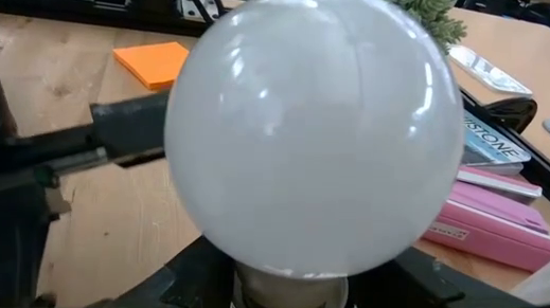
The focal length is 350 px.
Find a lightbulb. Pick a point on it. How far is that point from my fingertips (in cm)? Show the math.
Where the fingertips would meet: pixel (287, 238), depth ≈ 10.9 cm
Lightbulb: pixel (313, 129), depth ≈ 5.6 cm
Ahead = object depth - fingertip depth = 5.6 - 10.9 = -5.3 cm
Right of the fingertips ≈ -0.1 cm
Down from the fingertips ≈ -2.7 cm
Distance = √(ahead² + right² + down²) = √((-5.3)² + (-0.1)² + (-2.7)²) = 5.9 cm
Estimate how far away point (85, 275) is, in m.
0.177
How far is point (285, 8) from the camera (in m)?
0.061
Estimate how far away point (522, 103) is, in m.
0.388
